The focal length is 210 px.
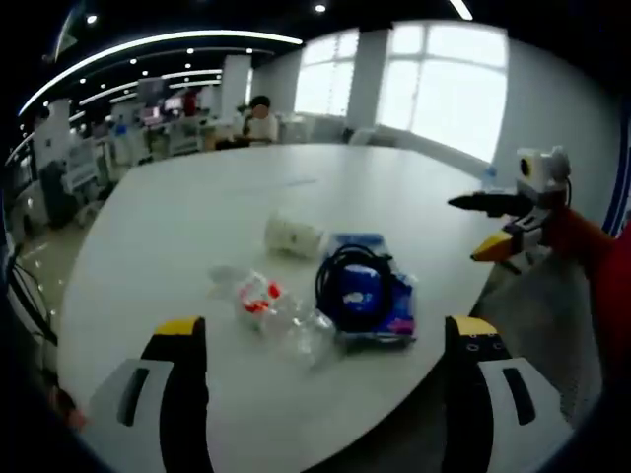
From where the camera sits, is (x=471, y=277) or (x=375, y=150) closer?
(x=471, y=277)

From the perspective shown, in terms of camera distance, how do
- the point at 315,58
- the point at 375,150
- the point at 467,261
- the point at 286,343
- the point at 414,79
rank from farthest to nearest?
the point at 315,58 → the point at 414,79 → the point at 375,150 → the point at 467,261 → the point at 286,343

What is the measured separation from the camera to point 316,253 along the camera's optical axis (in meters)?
0.353

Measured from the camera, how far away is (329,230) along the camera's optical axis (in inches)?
16.88

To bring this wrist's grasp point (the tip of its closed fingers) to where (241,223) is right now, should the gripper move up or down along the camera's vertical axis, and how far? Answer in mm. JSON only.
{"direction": "up", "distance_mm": 68}

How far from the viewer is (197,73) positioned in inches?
145.90

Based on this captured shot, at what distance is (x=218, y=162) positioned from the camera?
782 mm

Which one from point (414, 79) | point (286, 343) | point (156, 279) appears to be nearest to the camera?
point (286, 343)

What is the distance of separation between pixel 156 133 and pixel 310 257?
11.467 ft

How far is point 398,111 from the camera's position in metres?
2.384

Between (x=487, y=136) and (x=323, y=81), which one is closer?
(x=487, y=136)

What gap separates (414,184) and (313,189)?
48.6 cm

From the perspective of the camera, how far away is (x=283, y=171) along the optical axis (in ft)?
2.362

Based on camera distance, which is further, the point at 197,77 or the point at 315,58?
the point at 197,77

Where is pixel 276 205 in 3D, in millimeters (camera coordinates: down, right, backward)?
(-62, -113, -491)

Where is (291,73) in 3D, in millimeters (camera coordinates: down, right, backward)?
(-3698, -762, -3836)

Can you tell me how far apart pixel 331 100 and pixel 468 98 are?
2.406 m

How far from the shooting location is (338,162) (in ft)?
3.095

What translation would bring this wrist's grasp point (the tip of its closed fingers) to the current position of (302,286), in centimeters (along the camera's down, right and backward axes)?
(2.8, -2.8, -16.8)

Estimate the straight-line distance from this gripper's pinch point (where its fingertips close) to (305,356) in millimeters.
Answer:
118

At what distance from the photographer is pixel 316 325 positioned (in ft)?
0.711

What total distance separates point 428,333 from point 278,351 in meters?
0.197

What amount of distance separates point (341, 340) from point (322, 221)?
27.8 centimetres

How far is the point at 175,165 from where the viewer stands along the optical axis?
730mm

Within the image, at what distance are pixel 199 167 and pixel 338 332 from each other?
31.99 inches

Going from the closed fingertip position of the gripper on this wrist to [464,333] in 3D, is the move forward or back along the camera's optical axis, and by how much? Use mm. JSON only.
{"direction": "back", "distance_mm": 46}

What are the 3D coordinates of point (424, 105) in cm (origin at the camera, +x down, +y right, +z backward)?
(-158.0, 126.5, -206.8)
